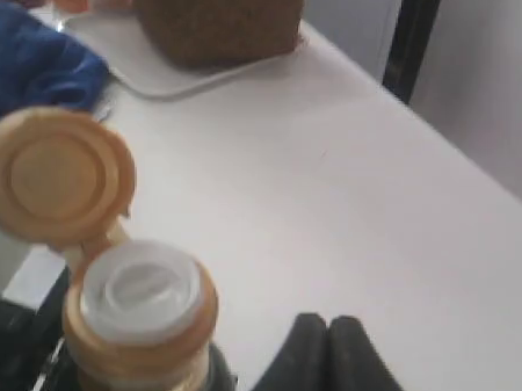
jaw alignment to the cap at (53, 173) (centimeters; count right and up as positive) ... (-7.3, 2.6)
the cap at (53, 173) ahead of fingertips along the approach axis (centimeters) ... 4.8
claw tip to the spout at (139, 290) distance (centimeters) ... 6.4
